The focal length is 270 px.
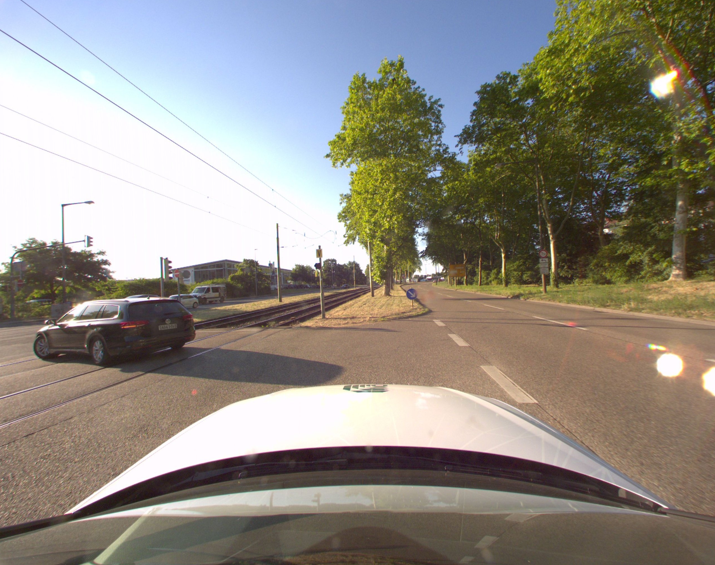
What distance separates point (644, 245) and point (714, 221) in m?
3.81

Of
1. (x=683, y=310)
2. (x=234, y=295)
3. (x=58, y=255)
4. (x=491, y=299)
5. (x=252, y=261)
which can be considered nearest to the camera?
(x=683, y=310)

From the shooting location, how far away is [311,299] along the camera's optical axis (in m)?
31.7

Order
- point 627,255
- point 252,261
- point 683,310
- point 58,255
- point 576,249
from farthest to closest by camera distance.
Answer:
1. point 252,261
2. point 576,249
3. point 58,255
4. point 627,255
5. point 683,310

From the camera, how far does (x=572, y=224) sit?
33958mm

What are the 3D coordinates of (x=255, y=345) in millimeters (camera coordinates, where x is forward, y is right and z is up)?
(7098, -2649, -1622)

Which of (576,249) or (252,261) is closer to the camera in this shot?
(576,249)

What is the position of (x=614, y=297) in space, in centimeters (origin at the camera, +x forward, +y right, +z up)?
(1257, 1206, -71)

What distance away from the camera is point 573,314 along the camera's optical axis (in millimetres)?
10836

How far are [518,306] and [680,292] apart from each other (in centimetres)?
628

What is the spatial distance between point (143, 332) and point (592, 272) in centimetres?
3619

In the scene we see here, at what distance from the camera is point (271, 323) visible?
458 inches

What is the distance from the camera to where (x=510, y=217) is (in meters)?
41.1

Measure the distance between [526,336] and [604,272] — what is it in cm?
2850

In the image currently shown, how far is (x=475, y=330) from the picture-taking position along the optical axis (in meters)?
8.02

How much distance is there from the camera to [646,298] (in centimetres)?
1131

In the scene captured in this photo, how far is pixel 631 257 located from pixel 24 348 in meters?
36.4

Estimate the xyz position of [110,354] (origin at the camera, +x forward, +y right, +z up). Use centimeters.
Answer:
(588, -527, -151)

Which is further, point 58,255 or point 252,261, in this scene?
point 252,261

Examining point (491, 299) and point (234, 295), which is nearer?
point (491, 299)

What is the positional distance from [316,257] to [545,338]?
9.09m

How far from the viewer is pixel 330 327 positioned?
384 inches

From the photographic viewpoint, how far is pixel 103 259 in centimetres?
2726
